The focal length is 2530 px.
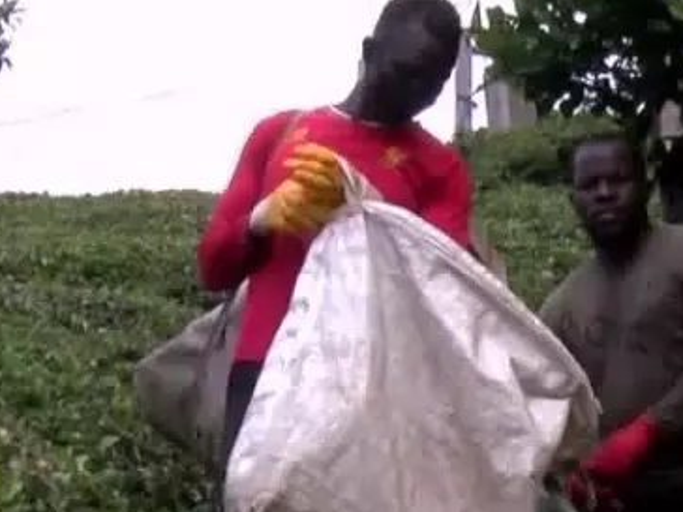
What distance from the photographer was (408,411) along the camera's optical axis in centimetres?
526

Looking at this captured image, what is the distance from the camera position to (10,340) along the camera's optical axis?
7.75 metres

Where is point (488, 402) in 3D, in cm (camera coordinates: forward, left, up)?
(534, -31, -31)

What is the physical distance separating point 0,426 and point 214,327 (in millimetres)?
602

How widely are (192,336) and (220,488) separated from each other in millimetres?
486

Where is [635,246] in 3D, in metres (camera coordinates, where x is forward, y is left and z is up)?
(6.15, -0.72, 0.02)

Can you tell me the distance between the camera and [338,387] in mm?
5133

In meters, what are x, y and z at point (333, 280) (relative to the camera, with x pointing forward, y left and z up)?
(5.27, 0.02, -0.05)

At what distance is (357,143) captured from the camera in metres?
5.56

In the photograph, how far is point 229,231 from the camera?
550 centimetres

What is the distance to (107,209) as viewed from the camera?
64.8 feet

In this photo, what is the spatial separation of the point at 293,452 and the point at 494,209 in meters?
13.8

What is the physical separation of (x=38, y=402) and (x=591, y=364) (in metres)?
1.57

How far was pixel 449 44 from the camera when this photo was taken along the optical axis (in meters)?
5.51

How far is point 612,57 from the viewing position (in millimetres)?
7374

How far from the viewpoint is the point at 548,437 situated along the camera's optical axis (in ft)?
17.6
